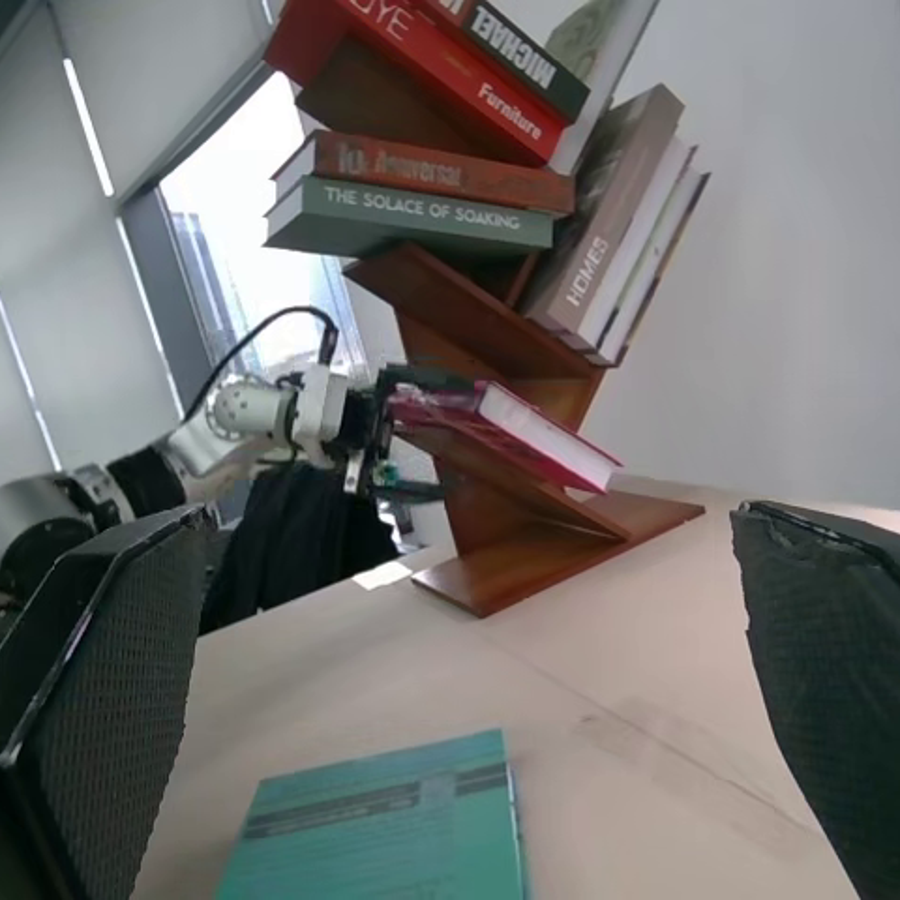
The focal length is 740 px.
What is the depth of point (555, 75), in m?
0.65
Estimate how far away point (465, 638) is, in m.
0.64
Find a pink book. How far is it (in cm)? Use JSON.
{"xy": [492, 417], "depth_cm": 57.0}
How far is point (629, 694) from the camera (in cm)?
48.1
